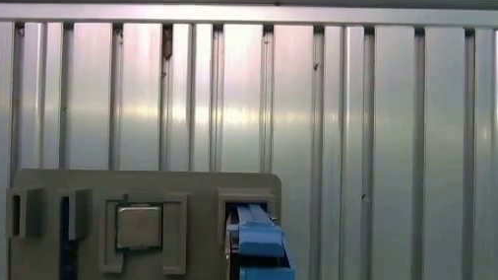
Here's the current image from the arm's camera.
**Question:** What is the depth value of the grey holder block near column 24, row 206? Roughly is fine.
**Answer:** 28 cm from the camera.

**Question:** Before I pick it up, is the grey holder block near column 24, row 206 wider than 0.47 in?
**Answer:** yep

